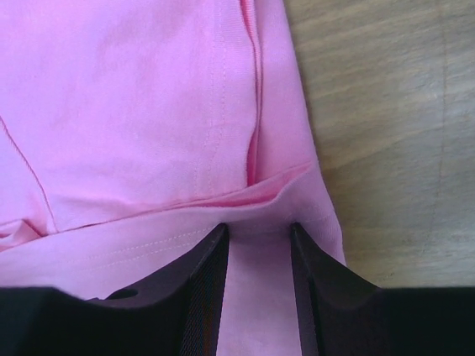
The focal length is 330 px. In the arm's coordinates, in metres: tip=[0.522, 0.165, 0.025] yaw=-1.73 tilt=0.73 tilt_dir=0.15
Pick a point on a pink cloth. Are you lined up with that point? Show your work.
Pink cloth: at (154, 123)
Spot straight below the gripper: (257, 231)
Offset right in the picture: about -0.048 m
Offset up in the picture: about 0.048 m
Picture right, in the arm's axes = (cos(yaw), sin(yaw)) = (cos(-1.73), sin(-1.73)) = (-0.159, -0.987)
Picture up, in the arm's axes = (-sin(yaw), cos(yaw)) = (0.987, -0.159)
Move = offset right * picture right + offset up * picture up = -0.048 * (-0.159, -0.987) + 0.048 * (0.987, -0.159) = (0.055, 0.040) m
Target = tip + move = (0.522, 0.165) + (0.055, 0.040) = (0.577, 0.205) m
Length of the move = sqrt(0.055^2 + 0.040^2) = 0.068 m
Lined up (within 0.02 m)? 0.068 >= 0.02, so no
